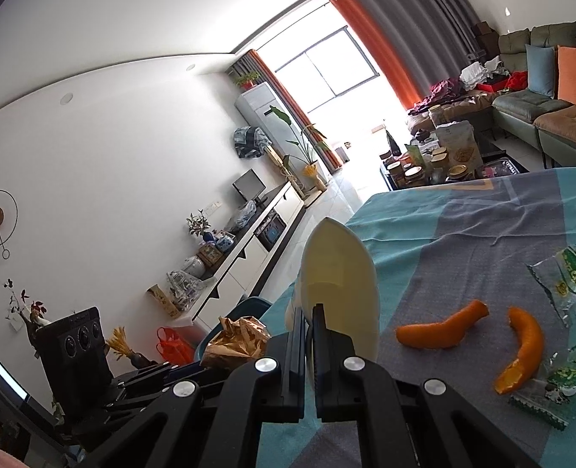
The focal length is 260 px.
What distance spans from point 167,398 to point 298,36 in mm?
4304

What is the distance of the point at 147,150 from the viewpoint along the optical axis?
2.136m

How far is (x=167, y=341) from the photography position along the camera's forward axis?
5.020ft

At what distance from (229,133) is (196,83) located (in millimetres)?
890

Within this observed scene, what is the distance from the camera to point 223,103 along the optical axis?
322.9 cm

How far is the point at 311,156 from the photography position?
3.514 metres

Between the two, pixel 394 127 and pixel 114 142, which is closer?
pixel 114 142

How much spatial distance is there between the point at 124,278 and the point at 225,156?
6.029 feet

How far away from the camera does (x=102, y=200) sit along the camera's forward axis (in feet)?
5.510

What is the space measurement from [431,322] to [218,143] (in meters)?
3.126

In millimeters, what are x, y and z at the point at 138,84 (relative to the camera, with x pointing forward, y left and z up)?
(2110, 1615, 1602)

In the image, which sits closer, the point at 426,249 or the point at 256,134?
the point at 426,249

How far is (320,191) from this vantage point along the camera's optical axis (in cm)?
339.3

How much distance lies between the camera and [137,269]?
1753 millimetres

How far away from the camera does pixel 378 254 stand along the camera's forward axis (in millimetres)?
317

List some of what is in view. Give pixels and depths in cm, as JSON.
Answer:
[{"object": "squashed paper cup", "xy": [340, 275], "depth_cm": 13.4}]

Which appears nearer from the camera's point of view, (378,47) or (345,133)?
(378,47)

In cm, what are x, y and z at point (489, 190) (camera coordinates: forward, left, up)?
(26.6, -26.2, 6.2)
